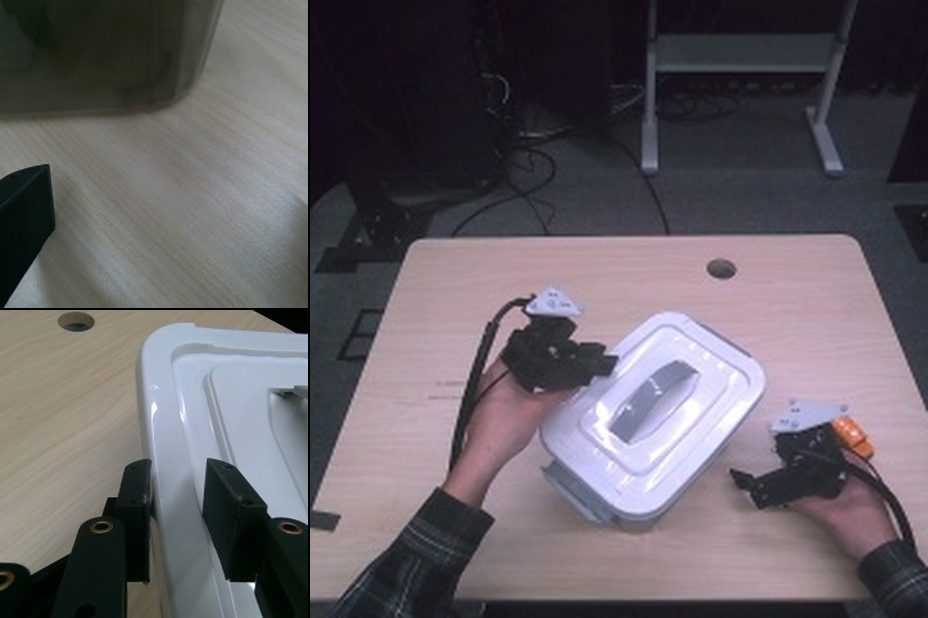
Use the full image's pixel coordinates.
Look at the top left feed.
**how far between the point at x=164, y=86 and the point at x=229, y=199
A. 10 centimetres
B. 2 centimetres
C. 3 centimetres
D. 5 centimetres**
D

**From this vantage point, how far off is the point at x=229, y=199?
A. 10 centimetres
B. 14 centimetres**
A

**How far off is the point at x=158, y=175 from whoever took this picture?
A. 18 centimetres
B. 11 centimetres**
B

**dist the point at x=230, y=286 to the point at x=66, y=116?
A. 16 centimetres
B. 5 centimetres
C. 9 centimetres**
C

